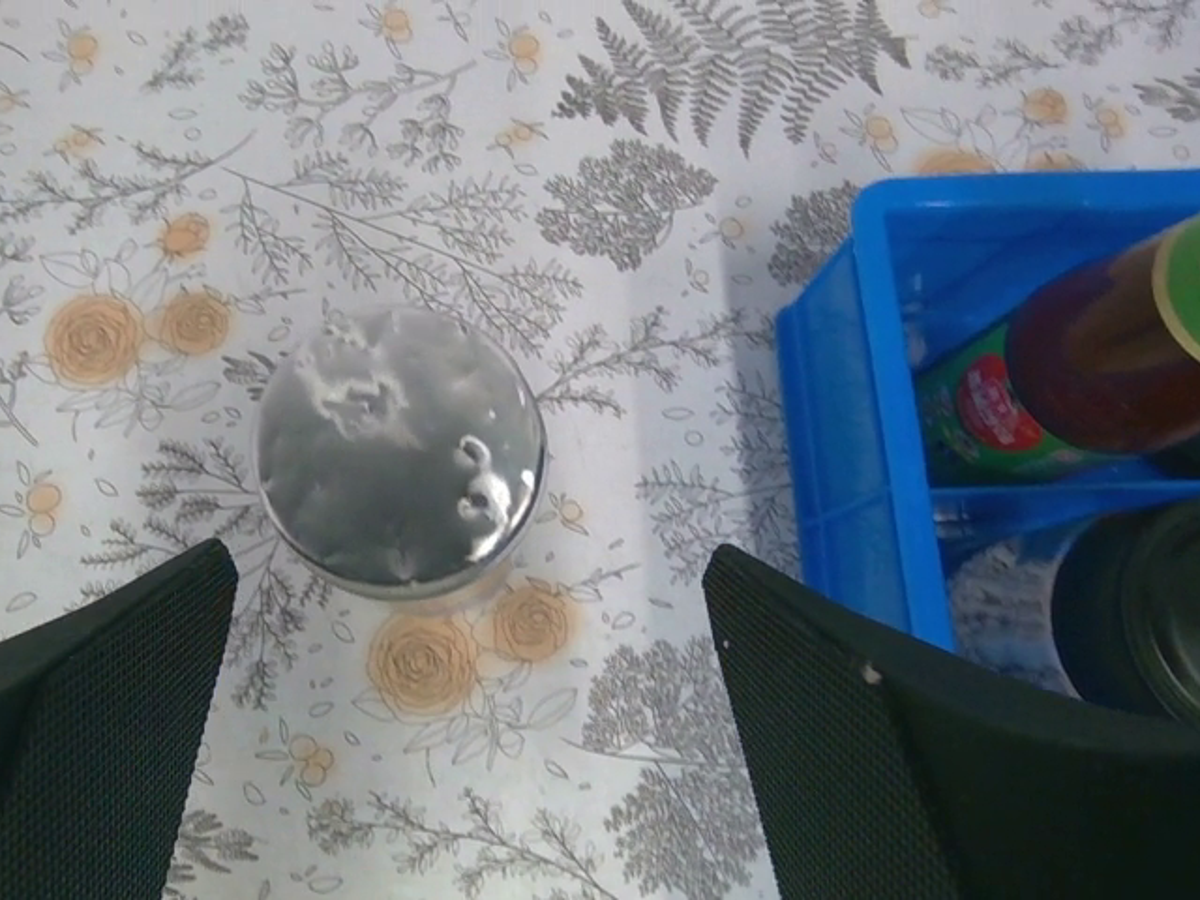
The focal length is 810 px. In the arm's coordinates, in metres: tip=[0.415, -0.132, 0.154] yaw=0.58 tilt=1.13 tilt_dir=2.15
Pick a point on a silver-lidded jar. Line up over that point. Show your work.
Silver-lidded jar: pixel (400, 450)
Where the gripper would land: (472, 560)
Gap right in the picture ~ -0.013 m
Gap up in the picture ~ 0.020 m
Picture right, in the arm's axes = (cos(yaw), sin(yaw)) = (cos(0.58), sin(0.58)) = (0.836, 0.548)
Picture up, in the arm's axes = (-sin(yaw), cos(yaw)) = (-0.548, 0.836)
Move = gap right * picture right + gap up * picture up = -0.013 * (0.836, 0.548) + 0.020 * (-0.548, 0.836) = (-0.022, 0.010) m
New position = tip + move = (0.415, -0.132) + (-0.022, 0.010) = (0.393, -0.122) m
Distance to move = sqrt((-0.022)**2 + 0.010**2) = 0.024 m
Already lined up (within 0.02 m)? 0.024 >= 0.02, so no
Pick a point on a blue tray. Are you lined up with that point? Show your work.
Blue tray: pixel (816, 450)
Where the gripper would land: (472, 560)
Gap right in the picture ~ 0.118 m
Gap up in the picture ~ 0.054 m
Picture right, in the arm's axes = (cos(yaw), sin(yaw)) = (cos(0.58), sin(0.58)) = (0.836, 0.548)
Picture up, in the arm's axes = (-sin(yaw), cos(yaw)) = (-0.548, 0.836)
Move = gap right * picture right + gap up * picture up = 0.118 * (0.836, 0.548) + 0.054 * (-0.548, 0.836) = (0.069, 0.110) m
New position = tip + move = (0.415, -0.132) + (0.069, 0.110) = (0.484, -0.022) m
Distance to move = sqrt(0.069**2 + 0.110**2) = 0.130 m
Lined up (within 0.02 m)? 0.130 >= 0.02, so no
